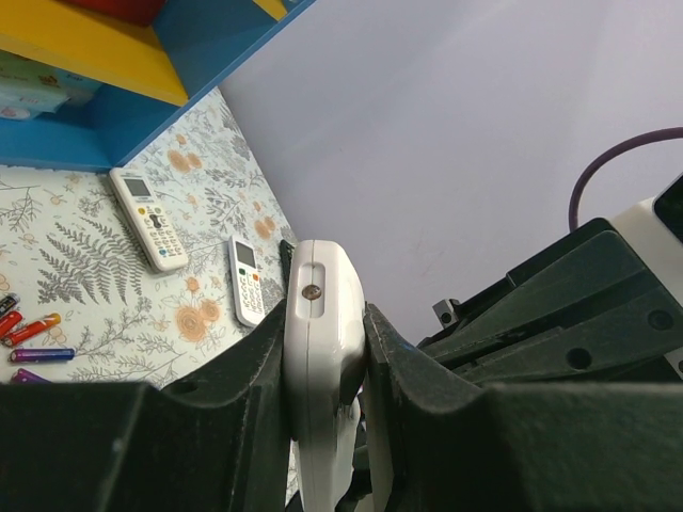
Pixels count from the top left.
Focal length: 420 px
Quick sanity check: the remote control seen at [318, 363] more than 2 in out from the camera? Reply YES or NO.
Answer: YES
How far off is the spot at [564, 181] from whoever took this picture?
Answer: 69.9 cm
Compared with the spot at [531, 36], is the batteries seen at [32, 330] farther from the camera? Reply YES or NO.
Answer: NO
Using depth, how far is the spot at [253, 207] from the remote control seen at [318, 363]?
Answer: 67.6 cm
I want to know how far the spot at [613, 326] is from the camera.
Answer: 15.9 cm
